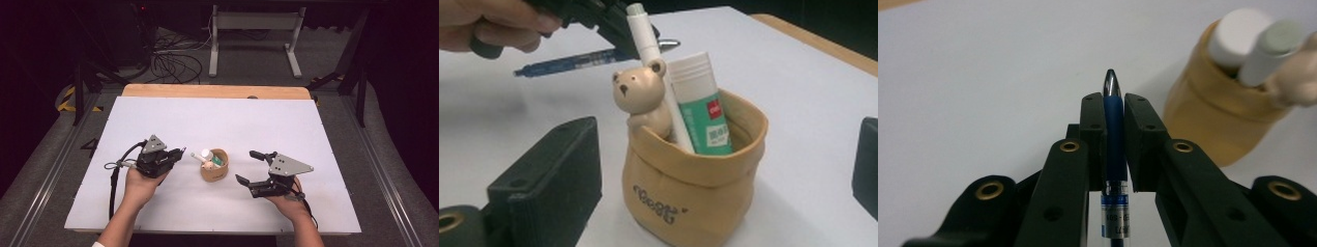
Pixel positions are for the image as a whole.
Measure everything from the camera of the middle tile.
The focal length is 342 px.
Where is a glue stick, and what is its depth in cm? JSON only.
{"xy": [700, 110], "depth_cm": 19.6}
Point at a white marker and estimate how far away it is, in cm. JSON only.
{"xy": [641, 36], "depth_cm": 20.0}
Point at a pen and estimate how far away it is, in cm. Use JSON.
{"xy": [584, 62], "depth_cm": 27.8}
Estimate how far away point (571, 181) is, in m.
0.08
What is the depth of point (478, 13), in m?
0.24
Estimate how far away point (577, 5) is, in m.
0.23
